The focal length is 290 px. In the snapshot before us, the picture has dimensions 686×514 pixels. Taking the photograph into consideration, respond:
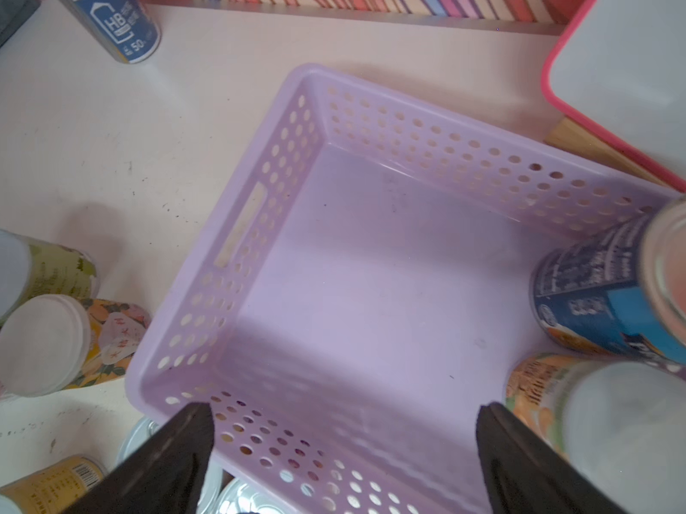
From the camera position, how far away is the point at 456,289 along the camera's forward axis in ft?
0.845

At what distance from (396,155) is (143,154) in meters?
0.277

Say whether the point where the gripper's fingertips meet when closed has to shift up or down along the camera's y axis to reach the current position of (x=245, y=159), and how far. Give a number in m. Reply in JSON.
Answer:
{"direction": "up", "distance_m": 0.119}

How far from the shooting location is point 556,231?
252mm

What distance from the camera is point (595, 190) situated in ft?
0.645

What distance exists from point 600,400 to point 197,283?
25.6 centimetres

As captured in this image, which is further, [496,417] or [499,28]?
[499,28]

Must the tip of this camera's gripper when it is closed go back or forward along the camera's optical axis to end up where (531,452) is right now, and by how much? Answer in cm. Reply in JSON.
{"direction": "back", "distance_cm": 2.5}

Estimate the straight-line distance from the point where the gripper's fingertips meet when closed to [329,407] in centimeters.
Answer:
16.9

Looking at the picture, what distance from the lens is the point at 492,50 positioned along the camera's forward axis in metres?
0.310

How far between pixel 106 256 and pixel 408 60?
0.375 m

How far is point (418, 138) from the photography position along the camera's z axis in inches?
9.27

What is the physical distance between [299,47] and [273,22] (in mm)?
49

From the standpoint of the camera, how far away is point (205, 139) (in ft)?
1.053

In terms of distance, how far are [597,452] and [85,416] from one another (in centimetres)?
39.0

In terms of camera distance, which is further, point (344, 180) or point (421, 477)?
point (344, 180)

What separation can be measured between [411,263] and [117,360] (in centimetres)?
26.2

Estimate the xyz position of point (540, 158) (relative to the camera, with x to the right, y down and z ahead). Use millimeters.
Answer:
(137, -64, 196)

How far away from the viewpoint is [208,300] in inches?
8.93

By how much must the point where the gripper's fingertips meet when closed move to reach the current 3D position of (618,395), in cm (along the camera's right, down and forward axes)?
(14.6, 1.9, 5.7)

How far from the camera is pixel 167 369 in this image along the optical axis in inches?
8.21

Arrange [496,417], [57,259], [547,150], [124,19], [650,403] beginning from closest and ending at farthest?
[496,417]
[650,403]
[547,150]
[57,259]
[124,19]

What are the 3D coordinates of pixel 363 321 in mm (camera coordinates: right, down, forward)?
(18, 55, 260)

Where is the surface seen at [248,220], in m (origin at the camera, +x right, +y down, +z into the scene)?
(-0.085, -0.031, 0.262)

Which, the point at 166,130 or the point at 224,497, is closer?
the point at 224,497

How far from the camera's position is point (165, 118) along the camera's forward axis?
0.332 meters

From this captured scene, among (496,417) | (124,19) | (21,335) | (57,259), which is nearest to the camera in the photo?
(496,417)
